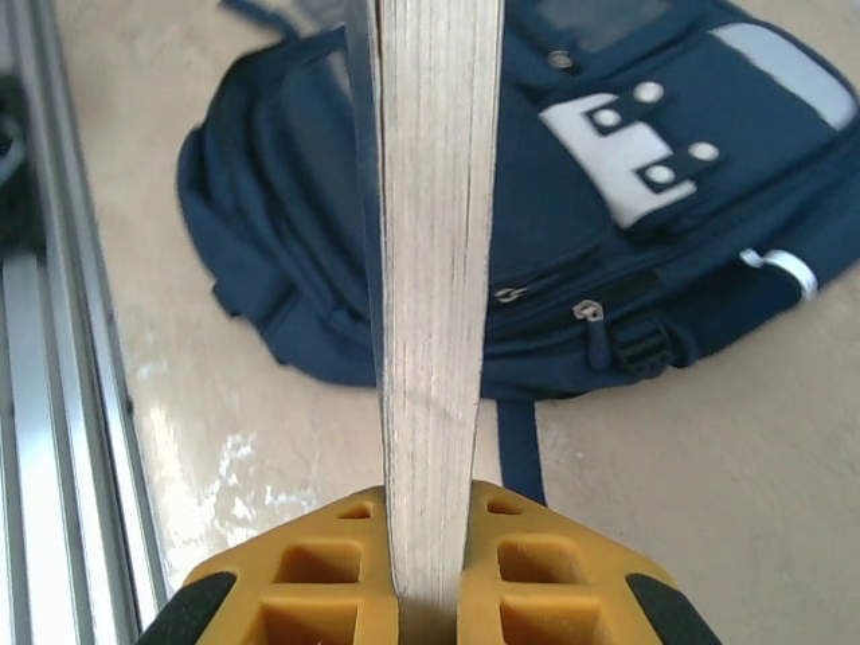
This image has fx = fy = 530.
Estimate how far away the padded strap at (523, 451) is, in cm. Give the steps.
Actual size ≈ 2.2 cm
Edges: (500, 455), (537, 450)
Size in the image = √((537 − 500)² + (455 − 450)²) = 37 px
Depth = focal length × actual size / size in the image = 530 × 2.2 / 37 = 31.5 cm
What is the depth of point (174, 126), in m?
0.436
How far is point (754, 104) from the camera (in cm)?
34.9
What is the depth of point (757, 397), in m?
0.326
